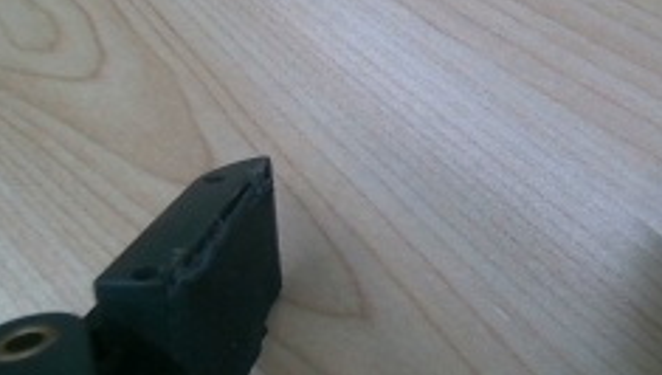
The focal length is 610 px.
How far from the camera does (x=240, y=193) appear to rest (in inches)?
3.22

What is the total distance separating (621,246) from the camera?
101 mm

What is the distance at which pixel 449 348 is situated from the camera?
99 millimetres

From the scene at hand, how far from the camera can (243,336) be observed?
0.260ft

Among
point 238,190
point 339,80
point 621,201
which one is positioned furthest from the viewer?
point 339,80

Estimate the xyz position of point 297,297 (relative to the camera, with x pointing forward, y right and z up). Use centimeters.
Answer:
(10.7, -0.5, -1.8)

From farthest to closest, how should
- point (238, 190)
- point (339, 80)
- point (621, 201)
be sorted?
1. point (339, 80)
2. point (621, 201)
3. point (238, 190)

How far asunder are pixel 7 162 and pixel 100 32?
3.3 centimetres

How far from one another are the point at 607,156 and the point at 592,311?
0.099 feet

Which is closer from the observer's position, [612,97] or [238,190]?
[238,190]

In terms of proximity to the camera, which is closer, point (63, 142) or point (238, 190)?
point (238, 190)

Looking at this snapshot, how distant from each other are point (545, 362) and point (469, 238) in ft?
0.079

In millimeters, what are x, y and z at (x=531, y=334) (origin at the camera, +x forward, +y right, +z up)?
(98, 33, -24)

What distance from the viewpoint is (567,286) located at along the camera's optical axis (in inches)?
3.93

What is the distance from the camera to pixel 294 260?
0.109 metres

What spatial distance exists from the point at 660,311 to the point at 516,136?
0.040m

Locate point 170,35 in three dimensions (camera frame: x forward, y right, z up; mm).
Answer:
(136, -34, 33)

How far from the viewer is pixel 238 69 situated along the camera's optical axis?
0.426ft

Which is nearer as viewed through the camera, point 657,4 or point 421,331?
point 421,331

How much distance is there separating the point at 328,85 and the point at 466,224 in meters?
0.041

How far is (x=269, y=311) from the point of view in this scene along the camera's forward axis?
10.3cm

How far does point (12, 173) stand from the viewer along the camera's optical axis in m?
0.126
